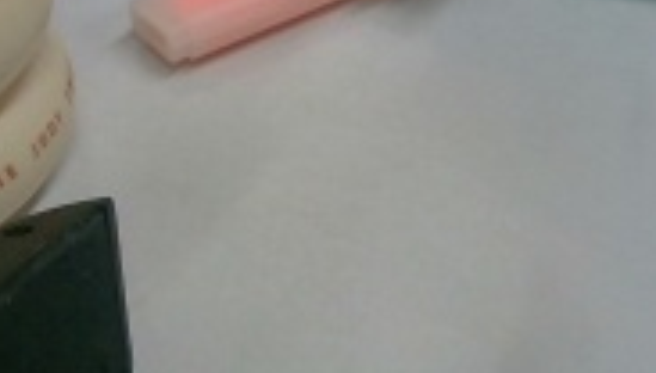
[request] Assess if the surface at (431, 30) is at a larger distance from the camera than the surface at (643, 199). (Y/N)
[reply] Y
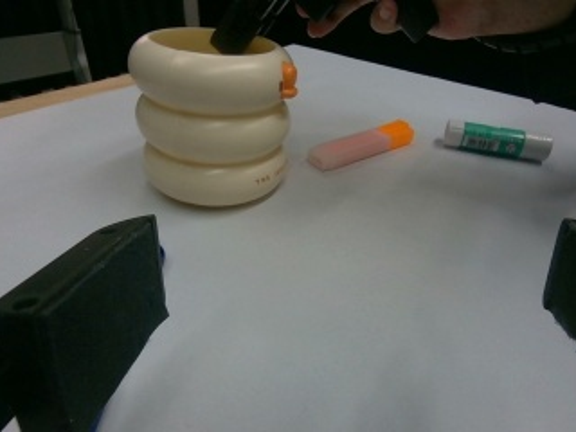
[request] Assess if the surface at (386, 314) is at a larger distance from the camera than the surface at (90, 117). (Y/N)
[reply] N
